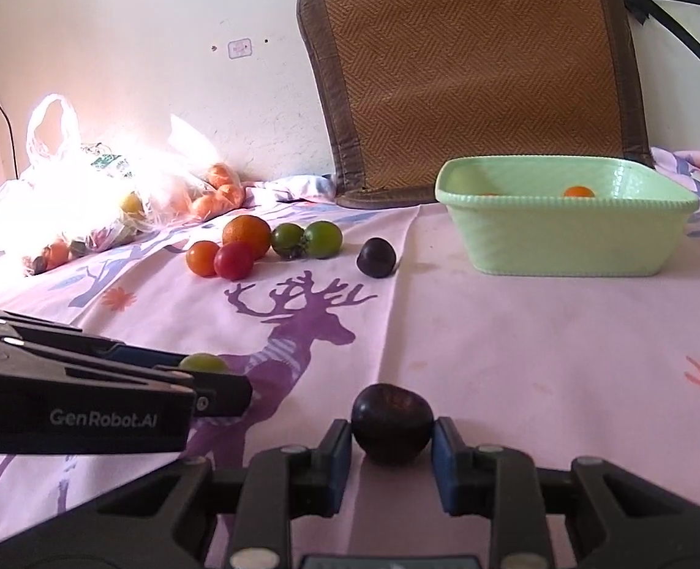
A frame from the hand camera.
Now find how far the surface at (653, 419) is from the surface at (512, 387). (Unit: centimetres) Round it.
Approx. 6 cm

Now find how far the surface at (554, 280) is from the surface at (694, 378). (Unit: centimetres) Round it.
Approx. 11 cm

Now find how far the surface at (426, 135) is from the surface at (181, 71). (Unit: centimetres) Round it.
Approx. 35 cm

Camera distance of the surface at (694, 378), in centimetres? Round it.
Approx. 16 cm

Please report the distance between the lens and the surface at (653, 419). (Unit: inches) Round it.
Approx. 6 in

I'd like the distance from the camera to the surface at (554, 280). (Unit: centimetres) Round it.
Approx. 26 cm

